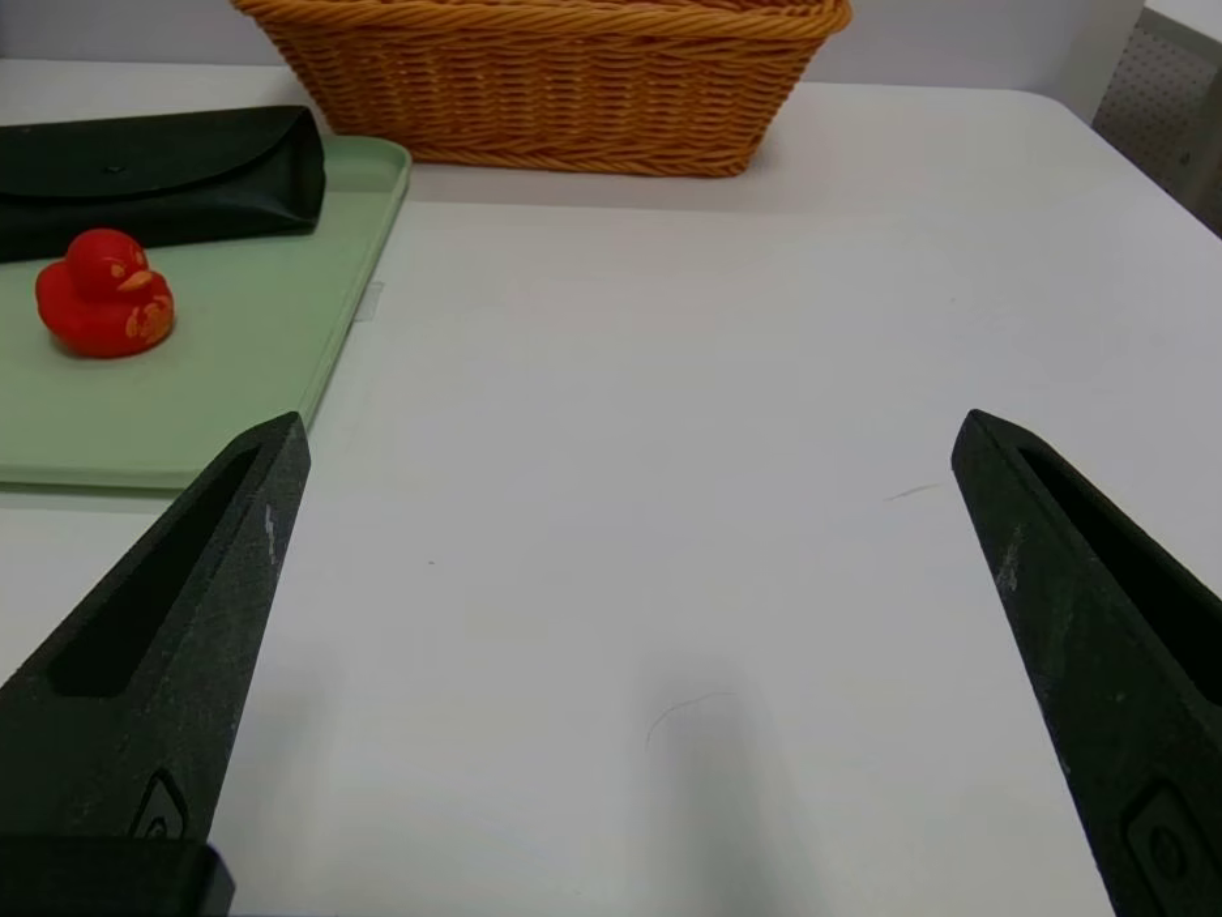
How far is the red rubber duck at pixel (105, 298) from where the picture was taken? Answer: It's about 0.295 m away.
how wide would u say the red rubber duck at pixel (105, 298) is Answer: My estimate is 0.041 m.
